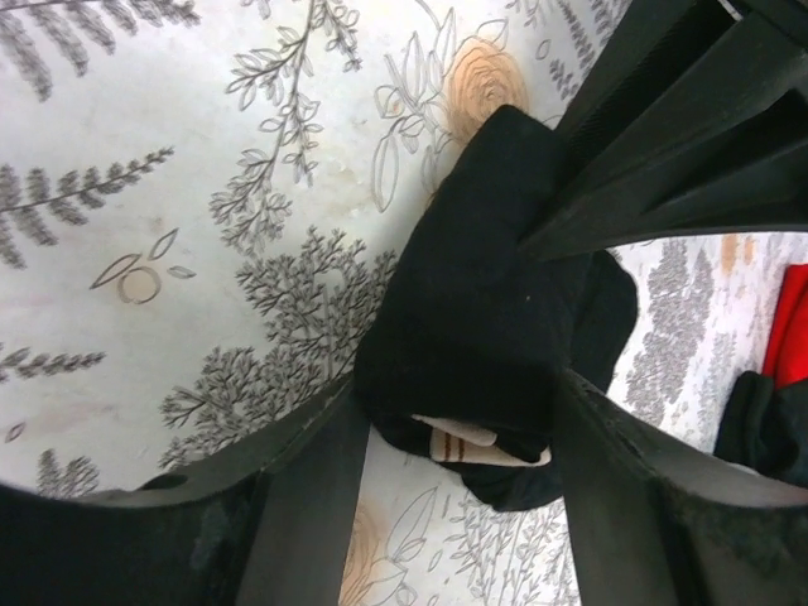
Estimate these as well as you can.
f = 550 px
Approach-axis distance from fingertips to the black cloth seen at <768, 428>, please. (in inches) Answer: Approximately 3.6 inches.
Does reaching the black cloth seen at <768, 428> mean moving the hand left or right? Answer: Right.
